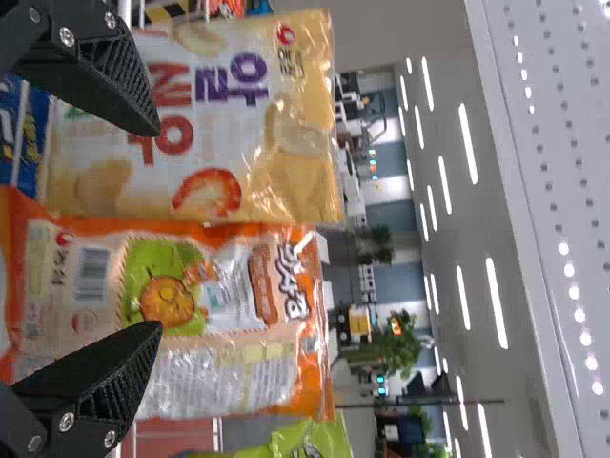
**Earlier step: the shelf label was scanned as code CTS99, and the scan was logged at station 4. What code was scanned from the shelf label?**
The scanned shelf label code was CTS99.

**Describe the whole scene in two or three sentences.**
Two black gripper fingers reach in from the left, in front of packaged snack bags with Korean writing on them. The view is turned sideways, and behind the bags is a large indoor room with rows of bright ceiling lights, some plants and equipment. A pale panel with rows of small holes runs along the right side.

**What's the depth of the orange snack bag located at (x=219, y=314) in this frame?**
24.4 centimetres

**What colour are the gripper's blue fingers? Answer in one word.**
Black

**Distance of point (x=35, y=196) from camera < 70 centimetres? (yes/no)**
Yes

**Give the depth of point (x=538, y=61) relative to the camera.**
30.3 centimetres

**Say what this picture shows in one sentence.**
It shows a black gripper close to colourful snack bags, with a brightly lit indoor room turned sideways in the background.

**What's the camera depth reading for the panel located at (x=572, y=192)?**
28.0 centimetres

